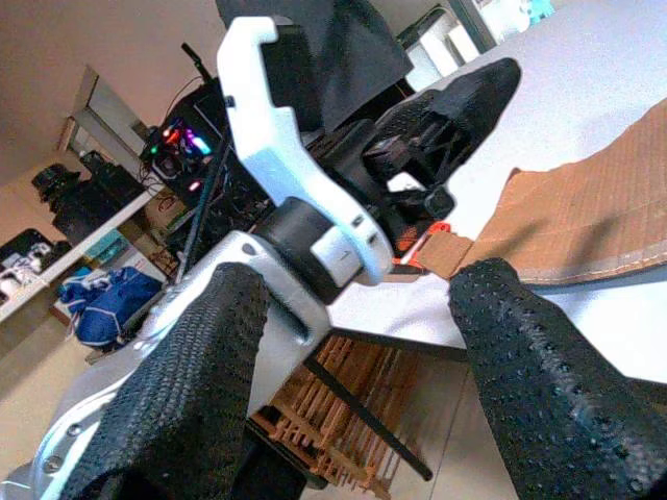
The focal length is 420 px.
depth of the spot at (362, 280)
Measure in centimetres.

18.4

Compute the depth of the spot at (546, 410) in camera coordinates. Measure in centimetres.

6.3

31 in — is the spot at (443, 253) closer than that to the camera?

Yes.

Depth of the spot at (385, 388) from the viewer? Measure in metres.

1.086

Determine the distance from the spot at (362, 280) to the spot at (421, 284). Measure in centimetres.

15.6

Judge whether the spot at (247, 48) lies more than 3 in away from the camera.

Yes.

